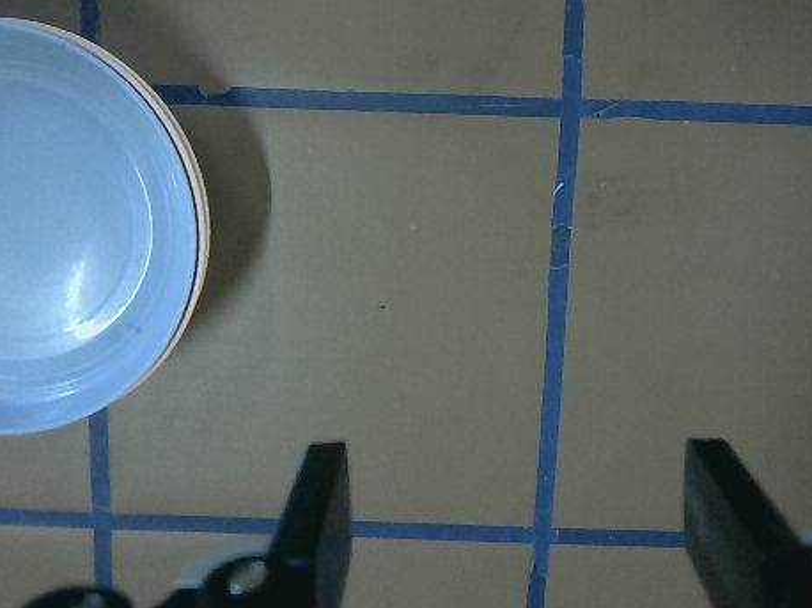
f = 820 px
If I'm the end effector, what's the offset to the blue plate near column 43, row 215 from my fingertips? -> Left: 22.5 cm, up: 1.2 cm and forward: 26.7 cm.
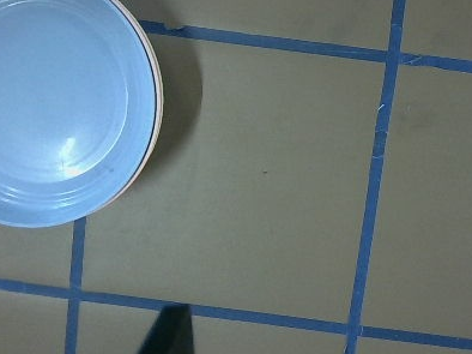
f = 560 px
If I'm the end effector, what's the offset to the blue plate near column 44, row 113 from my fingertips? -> Left: 24.0 cm, up: 2.4 cm and forward: 30.8 cm.
